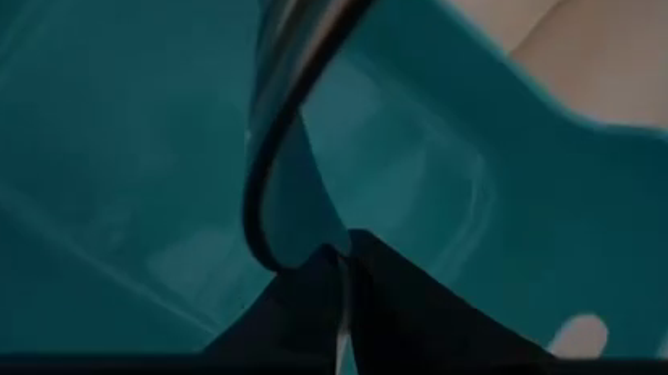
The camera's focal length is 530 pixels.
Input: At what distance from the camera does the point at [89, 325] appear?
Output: 16.8 cm
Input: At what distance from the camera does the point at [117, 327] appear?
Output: 17.2 cm
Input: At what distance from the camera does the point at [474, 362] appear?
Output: 5.8 cm
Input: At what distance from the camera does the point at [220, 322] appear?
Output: 18.6 cm
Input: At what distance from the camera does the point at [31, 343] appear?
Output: 15.4 cm
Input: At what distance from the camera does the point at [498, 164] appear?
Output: 20.3 cm
